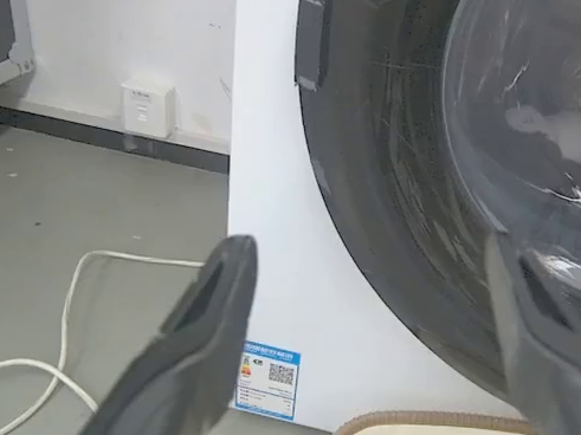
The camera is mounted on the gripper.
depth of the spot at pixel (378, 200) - 45.1 cm
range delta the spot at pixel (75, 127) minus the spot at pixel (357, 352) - 68.5 cm
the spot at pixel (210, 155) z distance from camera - 120.6 cm
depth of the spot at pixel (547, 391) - 6.7 cm
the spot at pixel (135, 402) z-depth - 7.2 cm
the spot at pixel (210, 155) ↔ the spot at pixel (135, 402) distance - 115.2 cm
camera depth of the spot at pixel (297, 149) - 47.9 cm
